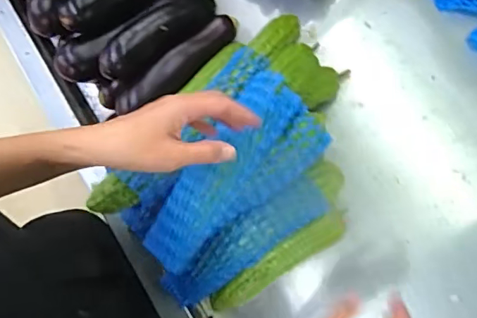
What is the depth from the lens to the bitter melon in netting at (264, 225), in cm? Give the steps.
Opposite edges: (170, 293), (342, 177)
Physical size across the view: about 25.5 cm
Apparent size = sqrt((342 - 170)^2 + (293 - 177)^2) = 207 px
Focal length: about 470 px
Distance = focal length * physical size / apparent size = 470 * 25.5 / 207 = 57.9 cm
